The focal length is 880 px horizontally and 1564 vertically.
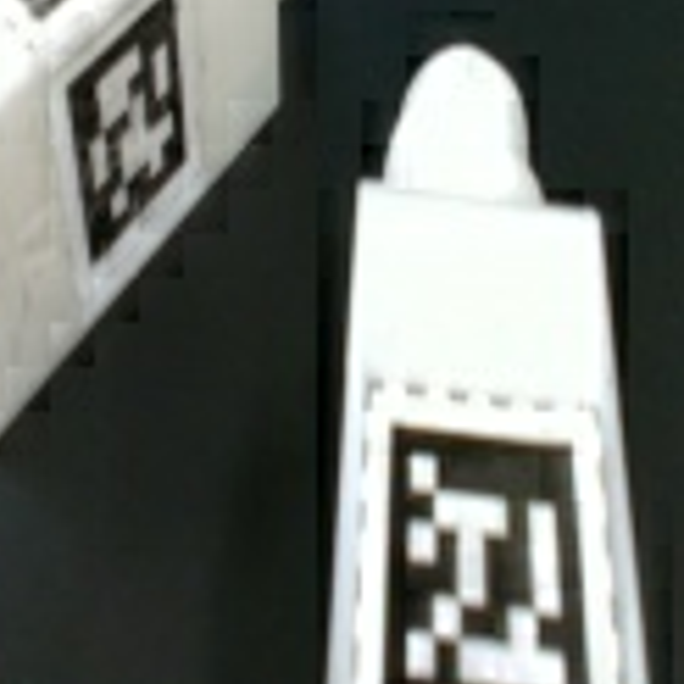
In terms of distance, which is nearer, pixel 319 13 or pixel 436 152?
pixel 436 152

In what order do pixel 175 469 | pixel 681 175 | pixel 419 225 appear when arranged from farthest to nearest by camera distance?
pixel 681 175 → pixel 175 469 → pixel 419 225

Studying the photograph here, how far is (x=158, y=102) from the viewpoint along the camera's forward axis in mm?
137

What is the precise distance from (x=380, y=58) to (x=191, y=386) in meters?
0.057

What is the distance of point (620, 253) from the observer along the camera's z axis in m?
0.149

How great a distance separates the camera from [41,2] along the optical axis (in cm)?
12.3

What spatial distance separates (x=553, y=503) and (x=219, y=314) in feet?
0.219

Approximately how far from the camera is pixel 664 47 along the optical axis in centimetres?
17.2

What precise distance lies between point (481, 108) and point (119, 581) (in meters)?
0.062

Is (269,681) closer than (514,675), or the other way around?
(514,675)

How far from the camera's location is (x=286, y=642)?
11.8 cm

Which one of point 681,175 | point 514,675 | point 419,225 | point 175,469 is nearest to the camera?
point 514,675

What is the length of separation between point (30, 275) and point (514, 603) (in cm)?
7.6

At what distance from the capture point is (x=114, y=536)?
0.405 ft

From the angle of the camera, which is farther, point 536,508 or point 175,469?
point 175,469

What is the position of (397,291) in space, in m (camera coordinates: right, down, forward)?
(0.006, -0.003, 0.102)

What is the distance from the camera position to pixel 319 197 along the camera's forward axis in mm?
153

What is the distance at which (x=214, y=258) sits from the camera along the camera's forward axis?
146mm

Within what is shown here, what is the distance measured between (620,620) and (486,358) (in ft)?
0.073

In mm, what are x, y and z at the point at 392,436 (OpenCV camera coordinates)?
(5, 6, 93)

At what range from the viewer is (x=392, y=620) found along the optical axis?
0.084 m

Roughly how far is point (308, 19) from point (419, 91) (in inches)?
2.01

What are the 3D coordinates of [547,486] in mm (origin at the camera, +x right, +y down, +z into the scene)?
(21, 8, 90)
